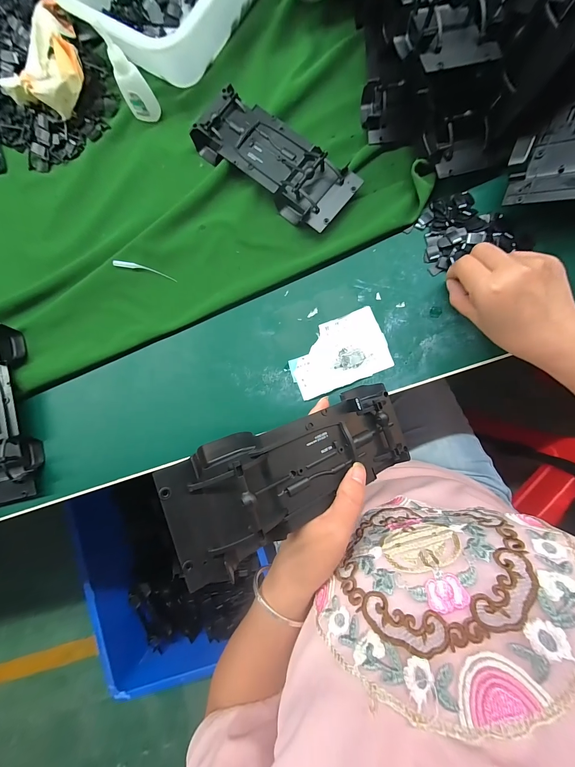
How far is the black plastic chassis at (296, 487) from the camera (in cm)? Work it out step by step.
Edge pixels: (169, 530), (405, 443)
True size ≈ 18.0 cm
Apparent size = √((405 − 169)² + (530 − 443)²) = 252 px
Focal length ≈ 290 px
Distance = focal length × true size / apparent size = 290 × 18.0 / 252 = 20.7 cm
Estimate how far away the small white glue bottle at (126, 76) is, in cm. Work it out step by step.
Edge pixels: (101, 31), (154, 122)
True size ≈ 11.5 cm
Apparent size = √((154 − 101)² + (122 − 31)²) = 105 px
Distance = focal length × true size / apparent size = 290 × 11.5 / 105 = 31.8 cm
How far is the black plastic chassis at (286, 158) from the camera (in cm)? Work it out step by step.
Edge pixels: (205, 111), (340, 211)
True size ≈ 18.0 cm
Apparent size = √((340 − 205)² + (211 − 111)²) = 168 px
Distance = focal length × true size / apparent size = 290 × 18.0 / 168 = 31.1 cm
